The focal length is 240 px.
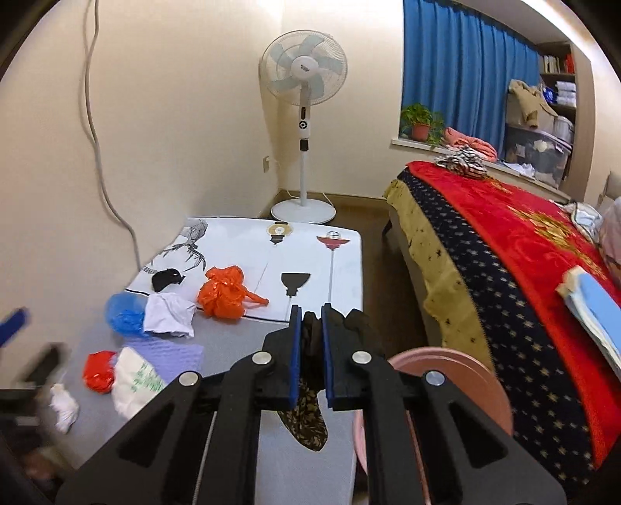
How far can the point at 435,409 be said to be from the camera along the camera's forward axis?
0.048 meters

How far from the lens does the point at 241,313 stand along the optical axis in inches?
13.50

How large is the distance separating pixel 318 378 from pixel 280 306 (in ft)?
0.978

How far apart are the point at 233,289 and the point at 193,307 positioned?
0.075m

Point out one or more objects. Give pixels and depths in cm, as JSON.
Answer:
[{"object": "dark patterned rag", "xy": [311, 342], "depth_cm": 10.7}]

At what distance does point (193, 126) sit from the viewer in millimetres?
559

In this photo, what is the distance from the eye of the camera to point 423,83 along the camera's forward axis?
152.3cm

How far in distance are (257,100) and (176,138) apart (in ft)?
2.226

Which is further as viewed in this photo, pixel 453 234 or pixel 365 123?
pixel 365 123

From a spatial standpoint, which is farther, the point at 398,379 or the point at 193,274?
the point at 193,274

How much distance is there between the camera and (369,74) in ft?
3.694

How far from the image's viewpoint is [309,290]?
423mm

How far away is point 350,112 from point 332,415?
151.8 cm

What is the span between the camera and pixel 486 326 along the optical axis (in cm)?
31.4

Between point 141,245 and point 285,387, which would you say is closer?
point 285,387

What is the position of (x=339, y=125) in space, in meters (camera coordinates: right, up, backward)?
(0.185, 0.813, -1.336)

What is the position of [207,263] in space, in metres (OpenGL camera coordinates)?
(-0.225, -0.018, -0.485)

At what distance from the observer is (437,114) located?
142.3 cm
